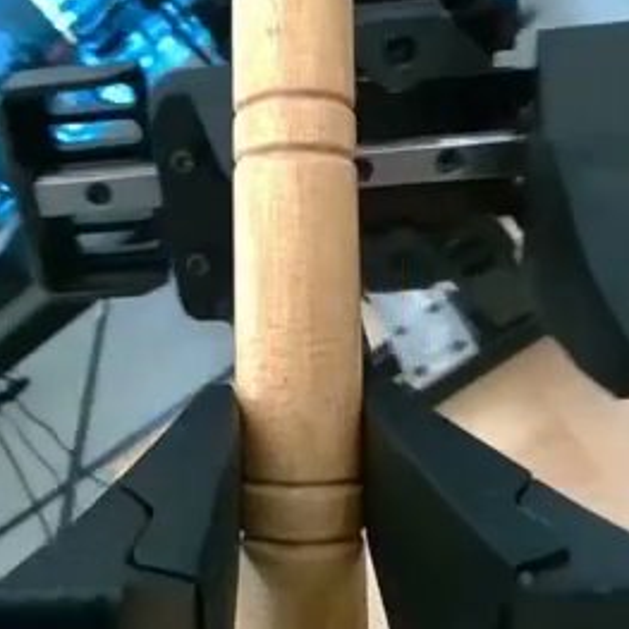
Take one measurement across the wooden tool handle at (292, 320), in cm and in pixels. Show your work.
Physical span ≈ 1.6 cm
Endpoints: (234, 321), (356, 319)
Span in pixels = √((356 - 234)² + (321 - 319)²) = 122 px
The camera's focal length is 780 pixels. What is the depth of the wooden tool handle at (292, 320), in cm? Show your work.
Depth = focal length · physical span / span in pixels = 780 · 1.6 / 122 = 10.2 cm
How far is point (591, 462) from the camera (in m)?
0.38
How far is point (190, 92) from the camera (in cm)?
14.3
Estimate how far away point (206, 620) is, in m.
0.06
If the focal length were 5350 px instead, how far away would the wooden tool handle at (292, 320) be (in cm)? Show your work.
Depth = focal length · physical span / span in pixels = 5350 · 1.6 / 122 = 70.2 cm
